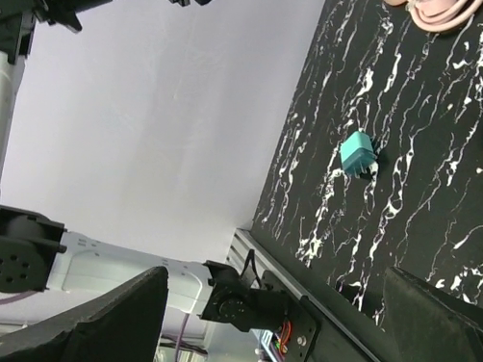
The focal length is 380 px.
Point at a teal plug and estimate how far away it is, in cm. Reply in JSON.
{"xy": [357, 155], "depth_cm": 49.8}
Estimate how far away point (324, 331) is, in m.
0.515
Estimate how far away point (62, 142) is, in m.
0.686
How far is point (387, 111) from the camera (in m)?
0.500
